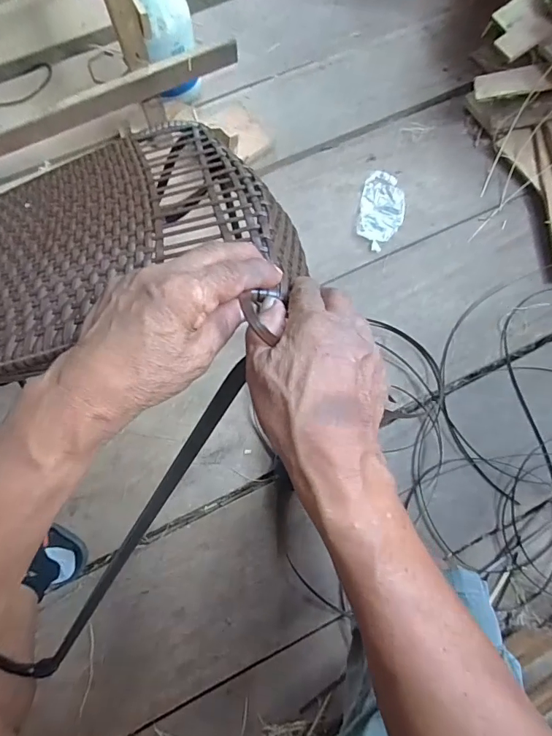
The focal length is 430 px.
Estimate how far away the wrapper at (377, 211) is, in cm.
97.9
